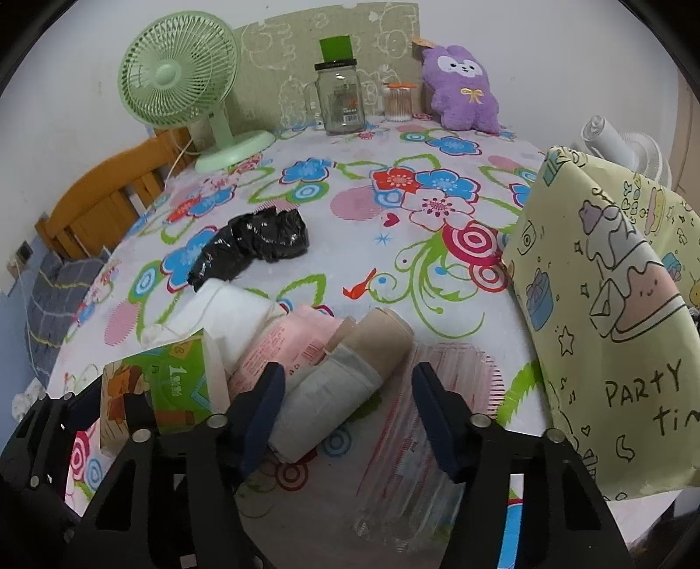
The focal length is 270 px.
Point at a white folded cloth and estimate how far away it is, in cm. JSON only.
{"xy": [222, 307], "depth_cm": 15.6}
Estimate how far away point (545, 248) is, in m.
0.11
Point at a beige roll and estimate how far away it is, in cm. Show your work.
Pixel: (376, 341)
Endpoints: (360, 322), (403, 360)
Size in the image = sqrt((403 - 360)**2 + (360 - 322)**2) = 57 px
Real size ~ 3.1 cm
Depth = focal length * real size / size in the image = 270 * 3.1 / 57 = 14.7 cm
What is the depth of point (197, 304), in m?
0.16
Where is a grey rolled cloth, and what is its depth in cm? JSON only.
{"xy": [323, 394], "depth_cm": 12.0}
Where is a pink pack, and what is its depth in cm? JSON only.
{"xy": [285, 345], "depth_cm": 14.8}
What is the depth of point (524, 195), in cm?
23.2
